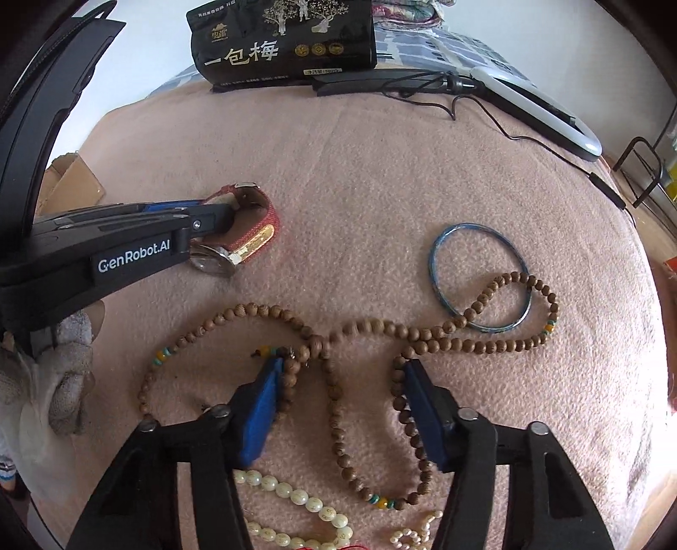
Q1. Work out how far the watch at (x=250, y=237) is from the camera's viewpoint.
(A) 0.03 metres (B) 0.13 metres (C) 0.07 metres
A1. (B) 0.13 metres

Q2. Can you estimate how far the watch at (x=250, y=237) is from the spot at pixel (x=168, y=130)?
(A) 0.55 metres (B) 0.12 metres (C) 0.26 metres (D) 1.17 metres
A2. (C) 0.26 metres

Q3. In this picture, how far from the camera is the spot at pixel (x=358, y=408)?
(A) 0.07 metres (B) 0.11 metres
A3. (B) 0.11 metres

